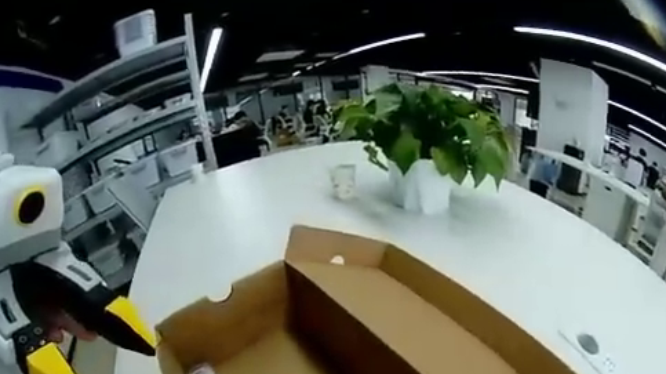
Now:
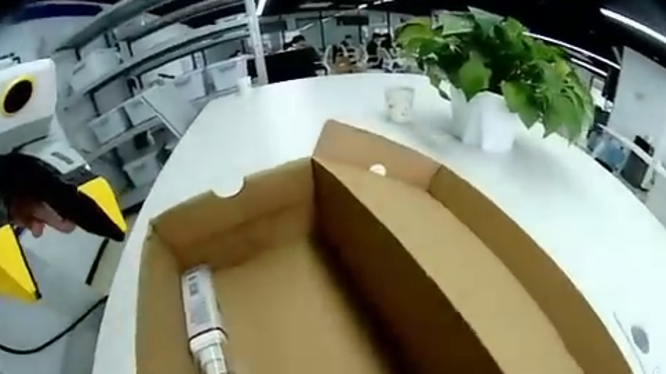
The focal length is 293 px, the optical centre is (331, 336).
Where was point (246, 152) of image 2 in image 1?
[213, 247]
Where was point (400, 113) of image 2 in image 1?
[345, 191]
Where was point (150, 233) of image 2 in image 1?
[159, 339]
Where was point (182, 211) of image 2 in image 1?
[183, 318]
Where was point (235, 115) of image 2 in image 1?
[193, 204]
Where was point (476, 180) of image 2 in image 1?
[420, 246]
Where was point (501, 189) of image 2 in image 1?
[443, 249]
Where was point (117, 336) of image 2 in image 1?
out of view
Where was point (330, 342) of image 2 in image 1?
out of view
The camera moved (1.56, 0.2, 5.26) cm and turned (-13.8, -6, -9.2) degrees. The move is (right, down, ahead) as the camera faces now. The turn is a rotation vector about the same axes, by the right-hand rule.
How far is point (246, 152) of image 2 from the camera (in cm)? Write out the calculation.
Same point in image 1: (213, 247)
Lens distortion: too large to triangulate
Depth ≈ 45.0 cm
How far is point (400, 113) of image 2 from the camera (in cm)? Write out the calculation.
Same point in image 1: (345, 191)
Lens distortion: too large to triangulate
Depth ≈ 48.5 cm
